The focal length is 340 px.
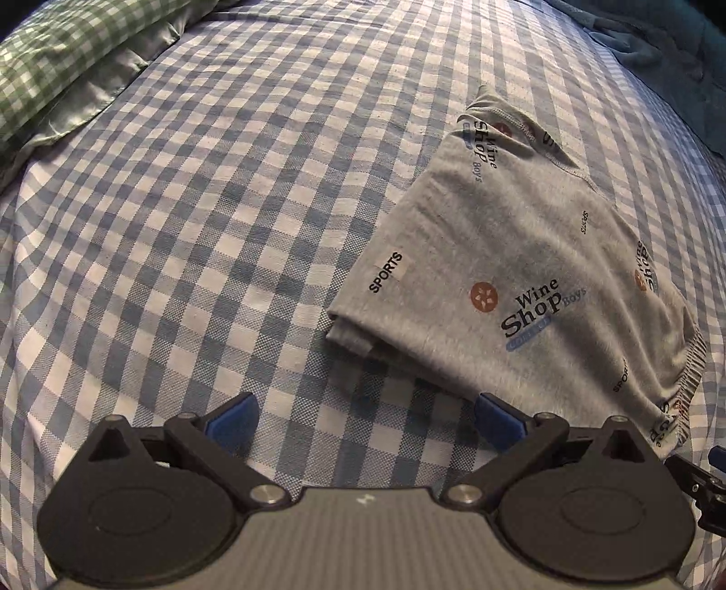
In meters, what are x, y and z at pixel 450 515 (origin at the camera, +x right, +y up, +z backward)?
(0.016, -0.038, -0.055)

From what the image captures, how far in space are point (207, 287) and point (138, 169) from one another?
0.416 feet

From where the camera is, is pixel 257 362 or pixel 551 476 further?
pixel 257 362

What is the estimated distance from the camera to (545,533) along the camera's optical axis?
0.146ft

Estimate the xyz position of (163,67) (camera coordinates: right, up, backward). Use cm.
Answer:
(-21.1, 25.8, -23.2)

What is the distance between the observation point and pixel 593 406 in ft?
0.563

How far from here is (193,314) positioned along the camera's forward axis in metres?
0.173

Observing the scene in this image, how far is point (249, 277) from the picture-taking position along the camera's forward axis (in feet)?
0.604

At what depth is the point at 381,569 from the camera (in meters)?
0.042

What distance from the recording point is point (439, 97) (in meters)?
0.255

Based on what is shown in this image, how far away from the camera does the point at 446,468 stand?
165 mm

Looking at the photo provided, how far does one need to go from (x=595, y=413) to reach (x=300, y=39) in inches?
16.80

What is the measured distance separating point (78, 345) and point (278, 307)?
139 millimetres

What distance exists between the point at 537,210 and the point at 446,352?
114 mm

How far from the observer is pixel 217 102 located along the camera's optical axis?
225 millimetres

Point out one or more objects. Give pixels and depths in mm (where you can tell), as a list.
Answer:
- teal blanket [671,59]
- blue checked bed sheet [204,204]: 195 mm
- grey printed pants [521,253]: 183 mm
- green checked pillow [59,68]

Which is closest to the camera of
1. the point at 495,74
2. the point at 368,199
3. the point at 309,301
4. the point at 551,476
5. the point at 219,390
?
the point at 551,476
